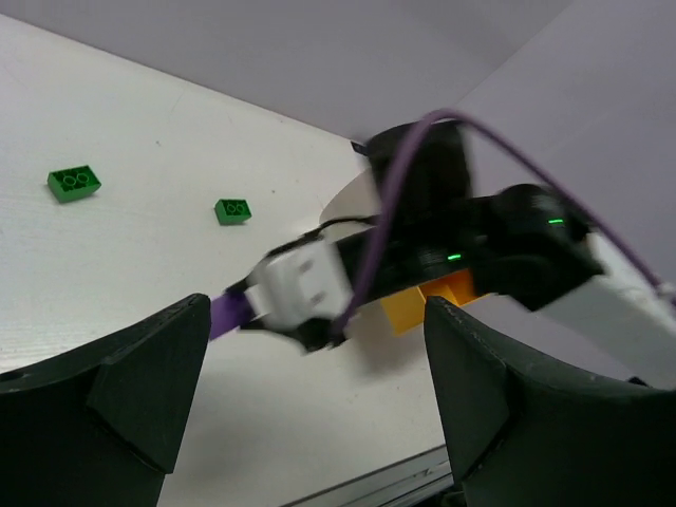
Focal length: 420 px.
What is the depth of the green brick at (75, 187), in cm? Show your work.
Actual size: about 3.9 cm
Edges: (70, 169), (78, 199)
Apparent size = sqrt((78 - 70)^2 + (199 - 169)^2) = 31 px
Depth = focal length * actual size / apparent size = 420 * 3.9 / 31 = 52.8 cm
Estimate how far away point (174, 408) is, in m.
0.117
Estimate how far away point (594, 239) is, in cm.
27.3
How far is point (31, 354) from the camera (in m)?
0.410
